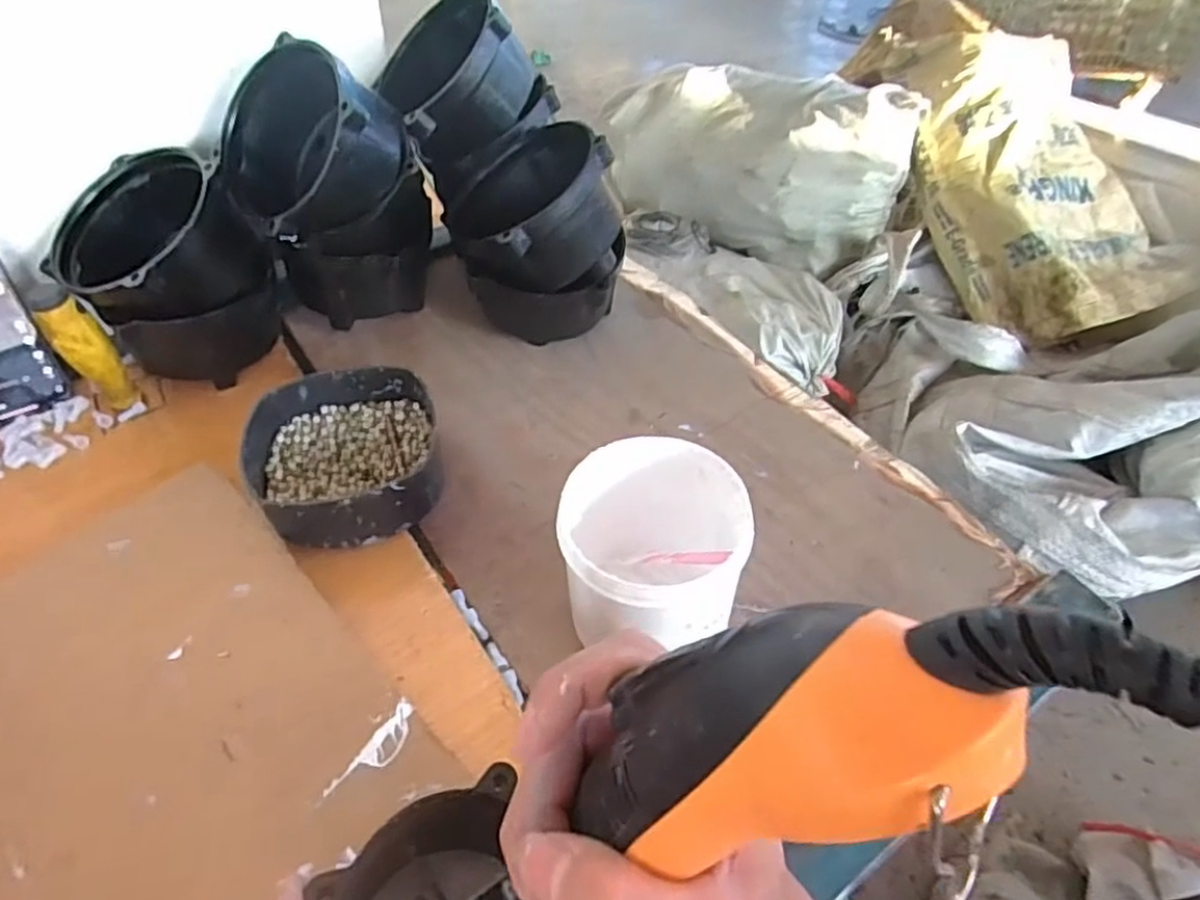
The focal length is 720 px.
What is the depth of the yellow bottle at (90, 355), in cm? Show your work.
Opposite edges: (33, 287), (134, 406)
Physical size ~ 11.1 cm
Apparent size = sqrt((134 - 33)**2 + (406 - 287)**2) = 156 px
Depth = focal length * physical size / apparent size = 720 * 11.1 / 156 = 51.2 cm
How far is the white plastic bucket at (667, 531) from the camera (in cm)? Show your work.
Opposite edges: (665, 436), (665, 649)
Physical size ~ 11.6 cm
Apparent size = 649 - 436 = 213 px
Depth = focal length * physical size / apparent size = 720 * 11.6 / 213 = 39.2 cm
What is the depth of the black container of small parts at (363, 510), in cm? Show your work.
Opposite edges: (239, 463), (443, 463)
Physical size ~ 13.4 cm
Apparent size = 443 - 239 = 204 px
Depth = focal length * physical size / apparent size = 720 * 13.4 / 204 = 47.3 cm
